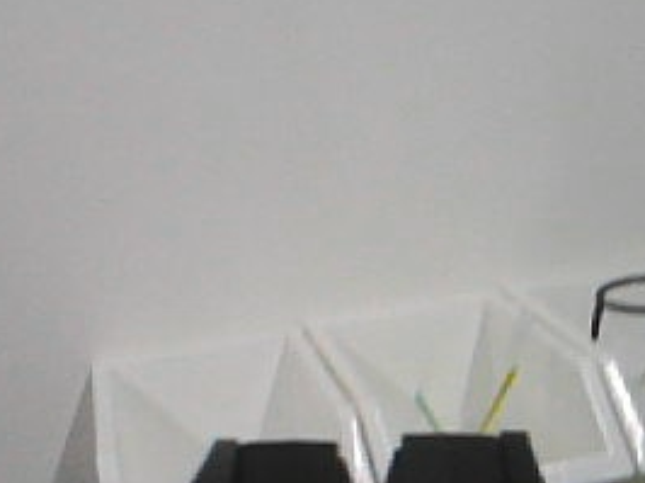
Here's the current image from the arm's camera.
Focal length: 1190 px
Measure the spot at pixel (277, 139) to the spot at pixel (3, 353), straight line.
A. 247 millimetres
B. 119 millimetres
A.
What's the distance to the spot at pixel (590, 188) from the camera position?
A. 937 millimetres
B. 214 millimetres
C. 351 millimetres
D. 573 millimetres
A.
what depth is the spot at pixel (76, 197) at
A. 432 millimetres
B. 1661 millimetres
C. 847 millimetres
C.
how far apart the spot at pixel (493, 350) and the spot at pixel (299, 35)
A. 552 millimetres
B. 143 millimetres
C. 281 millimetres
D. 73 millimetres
C.
